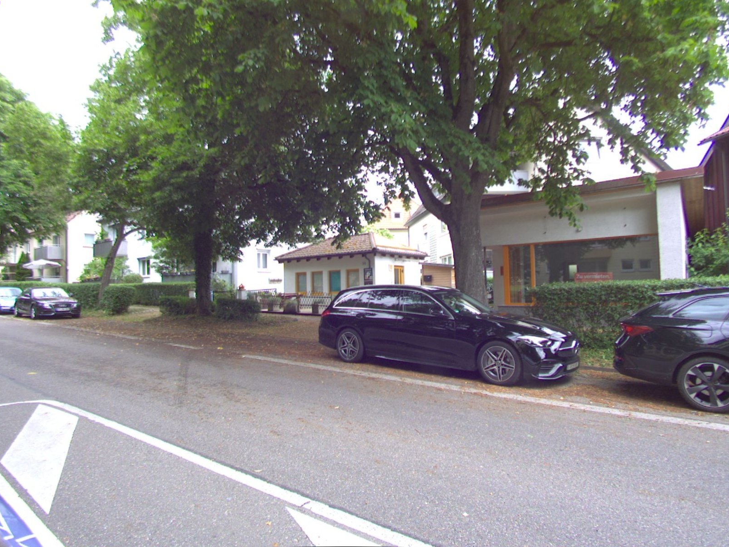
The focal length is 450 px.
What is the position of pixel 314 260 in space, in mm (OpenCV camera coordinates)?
(-2579, -646, 23286)

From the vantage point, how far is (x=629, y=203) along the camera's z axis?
12987 mm

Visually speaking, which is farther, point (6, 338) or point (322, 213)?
point (322, 213)

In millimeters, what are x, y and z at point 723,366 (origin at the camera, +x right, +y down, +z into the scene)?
(4062, 1023, 5297)

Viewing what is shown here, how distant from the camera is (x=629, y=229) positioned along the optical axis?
42.6 ft

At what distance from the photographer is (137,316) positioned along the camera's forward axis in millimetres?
20985

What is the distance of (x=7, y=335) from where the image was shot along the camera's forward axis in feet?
44.7

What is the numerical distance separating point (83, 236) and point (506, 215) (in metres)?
42.5

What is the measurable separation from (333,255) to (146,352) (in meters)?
12.9

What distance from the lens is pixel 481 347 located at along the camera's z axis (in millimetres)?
6867

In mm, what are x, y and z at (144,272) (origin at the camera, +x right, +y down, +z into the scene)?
(-16784, -46, 34113)

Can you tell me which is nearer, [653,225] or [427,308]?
[427,308]

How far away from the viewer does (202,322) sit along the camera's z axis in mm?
15857

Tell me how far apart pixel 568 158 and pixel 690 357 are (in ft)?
17.4

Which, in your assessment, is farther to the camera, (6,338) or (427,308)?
(6,338)

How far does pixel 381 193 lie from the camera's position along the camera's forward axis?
15.5 m

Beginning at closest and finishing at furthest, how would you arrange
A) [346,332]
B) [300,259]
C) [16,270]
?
1. [346,332]
2. [300,259]
3. [16,270]

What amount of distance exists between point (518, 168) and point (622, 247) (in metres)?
10.6

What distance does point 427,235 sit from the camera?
34601mm

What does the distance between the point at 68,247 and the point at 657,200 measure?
46289mm

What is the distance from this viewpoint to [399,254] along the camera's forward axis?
22.0 meters

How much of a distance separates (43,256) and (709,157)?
4958 cm

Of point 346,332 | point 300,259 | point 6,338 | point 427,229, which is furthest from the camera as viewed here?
point 427,229
